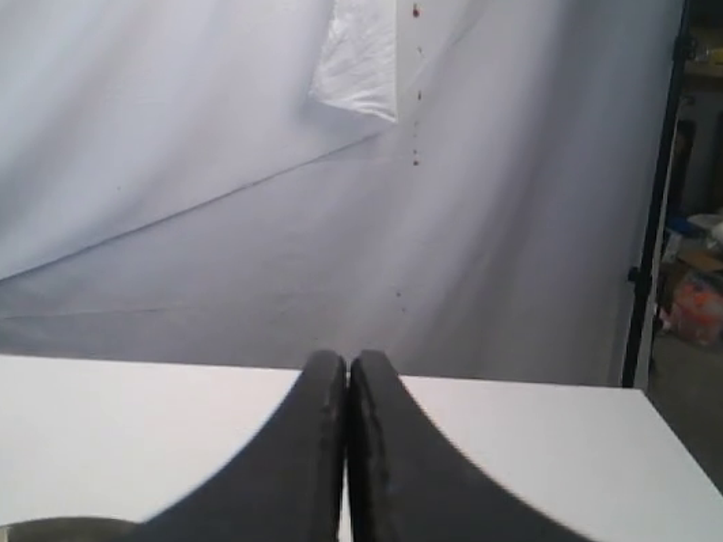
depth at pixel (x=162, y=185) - 118.9 centimeters.
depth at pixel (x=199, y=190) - 119.9 centimeters.
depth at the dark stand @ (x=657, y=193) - 124.2 centimeters.
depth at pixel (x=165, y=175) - 118.4 centimeters.
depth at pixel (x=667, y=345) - 267.1 centimeters.
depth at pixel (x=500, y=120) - 120.0 centimeters.
